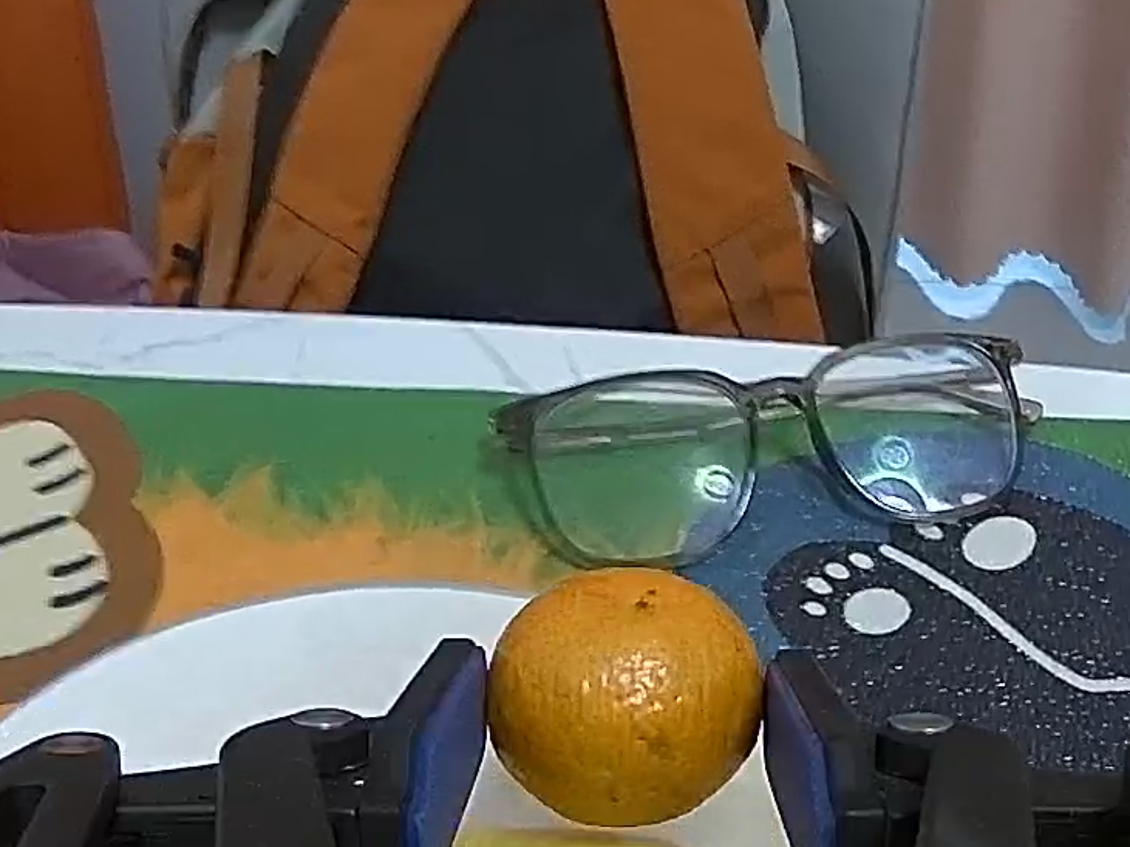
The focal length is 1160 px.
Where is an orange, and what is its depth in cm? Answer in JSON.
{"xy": [628, 680], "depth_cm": 13.7}
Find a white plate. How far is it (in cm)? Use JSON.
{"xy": [173, 694], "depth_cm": 20.6}
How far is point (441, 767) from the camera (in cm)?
11.1
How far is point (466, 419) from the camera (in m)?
0.320
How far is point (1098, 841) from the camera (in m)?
0.084
